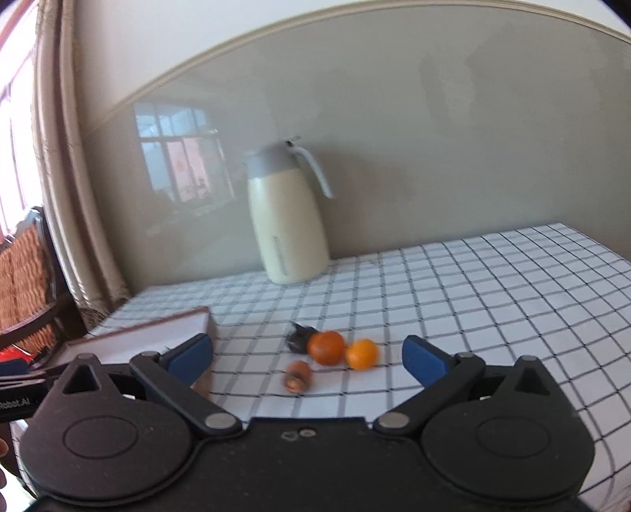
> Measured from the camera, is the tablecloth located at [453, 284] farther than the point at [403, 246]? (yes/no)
No
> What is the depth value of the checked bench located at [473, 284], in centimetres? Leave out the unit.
40.8
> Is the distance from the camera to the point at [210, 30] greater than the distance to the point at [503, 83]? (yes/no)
Yes
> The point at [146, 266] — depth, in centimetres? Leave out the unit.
78.5
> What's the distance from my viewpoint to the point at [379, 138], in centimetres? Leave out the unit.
55.3
